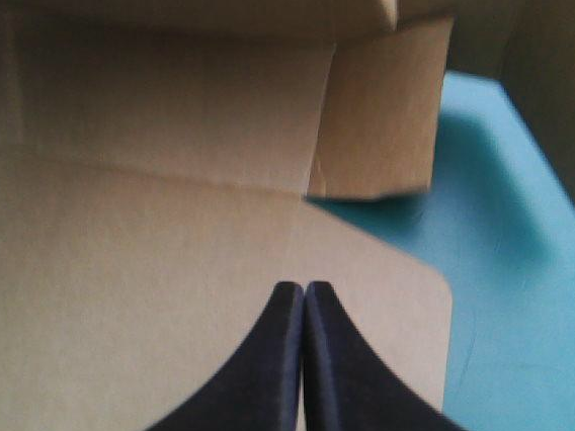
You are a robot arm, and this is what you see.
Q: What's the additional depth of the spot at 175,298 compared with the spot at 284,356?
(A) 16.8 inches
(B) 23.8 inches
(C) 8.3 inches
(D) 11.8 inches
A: C
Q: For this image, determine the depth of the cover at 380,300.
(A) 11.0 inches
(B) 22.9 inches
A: A
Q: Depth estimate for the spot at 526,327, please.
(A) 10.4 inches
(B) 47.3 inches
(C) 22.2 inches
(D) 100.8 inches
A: A
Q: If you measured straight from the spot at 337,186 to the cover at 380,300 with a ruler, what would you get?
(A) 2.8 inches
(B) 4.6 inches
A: A
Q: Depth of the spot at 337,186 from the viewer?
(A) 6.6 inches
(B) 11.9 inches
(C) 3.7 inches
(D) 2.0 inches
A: B
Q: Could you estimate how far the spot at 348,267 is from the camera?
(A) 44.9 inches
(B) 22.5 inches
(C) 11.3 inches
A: C
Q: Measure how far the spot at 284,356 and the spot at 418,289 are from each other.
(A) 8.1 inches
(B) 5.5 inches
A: A
